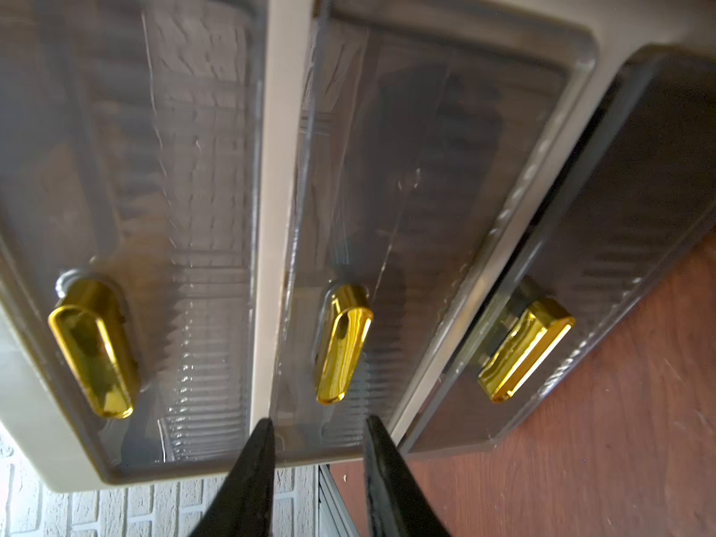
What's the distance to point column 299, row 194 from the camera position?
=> 3 in
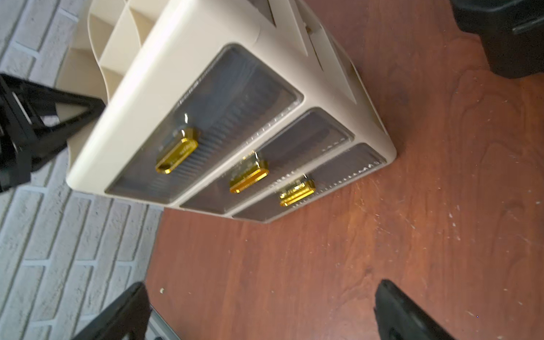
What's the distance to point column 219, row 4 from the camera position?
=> 4 in
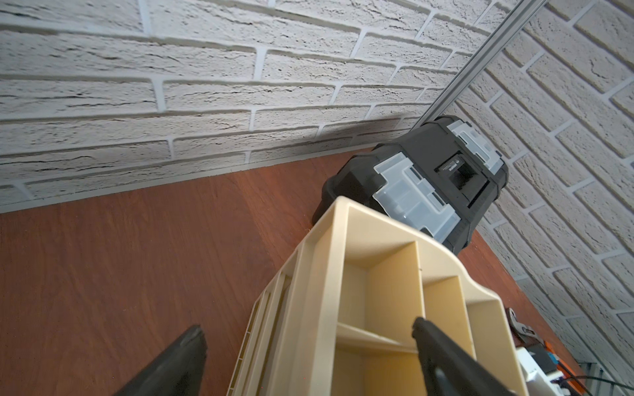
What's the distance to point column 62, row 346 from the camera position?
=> 10 in
